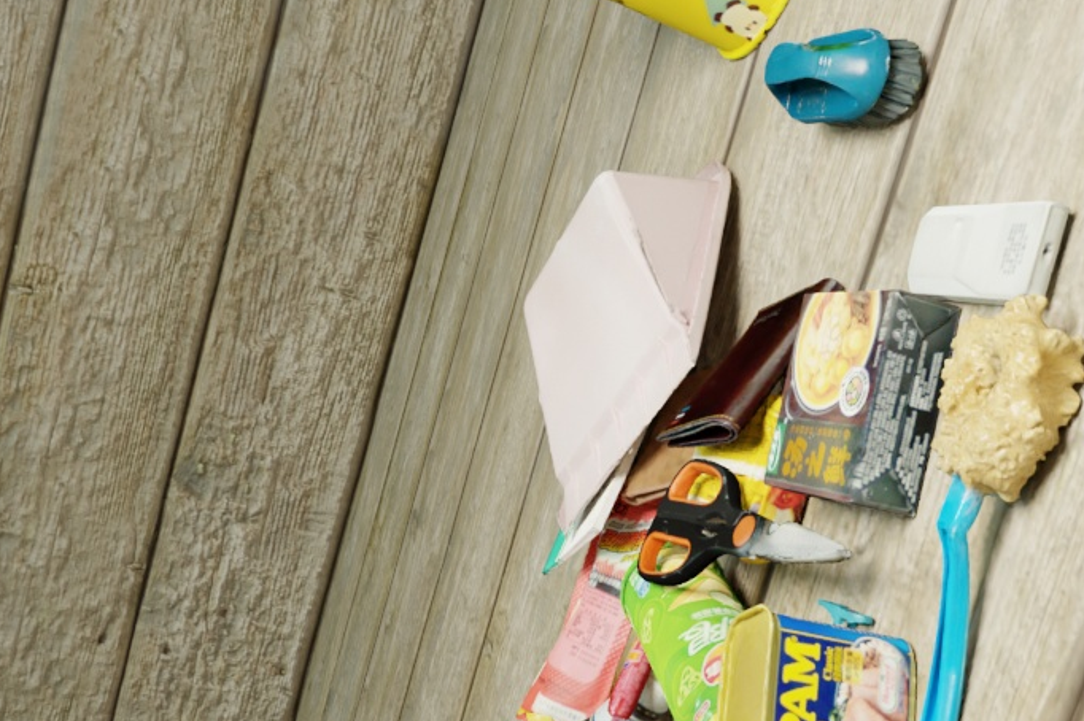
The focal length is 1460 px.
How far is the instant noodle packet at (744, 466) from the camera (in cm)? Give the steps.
Endpoints: (741, 434), (803, 519)
True span ≈ 6.7 cm
Span in pixels = sqrt((803 - 741)^2 + (519 - 434)^2) = 105 px
Distance = focal length * true span / span in pixels = 1460 * 6.7 / 105 = 93.2 cm
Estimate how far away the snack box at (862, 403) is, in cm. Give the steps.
Endpoints: (887, 290), (839, 503)
True span ≈ 12.0 cm
Span in pixels = sqrt((887 - 839)^2 + (503 - 290)^2) = 218 px
Distance = focal length * true span / span in pixels = 1460 * 12.0 / 218 = 80.4 cm
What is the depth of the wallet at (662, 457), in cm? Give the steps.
Endpoints: (712, 367), (634, 504)
True span ≈ 11.4 cm
Span in pixels = sqrt((712 - 634)^2 + (504 - 367)^2) = 158 px
Distance = focal length * true span / span in pixels = 1460 * 11.4 / 158 = 105.3 cm
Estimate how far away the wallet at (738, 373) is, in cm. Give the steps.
Endpoints: (826, 279), (688, 447)
True span ≈ 13.6 cm
Span in pixels = sqrt((826 - 688)^2 + (447 - 279)^2) = 217 px
Distance = focal length * true span / span in pixels = 1460 * 13.6 / 217 = 91.5 cm
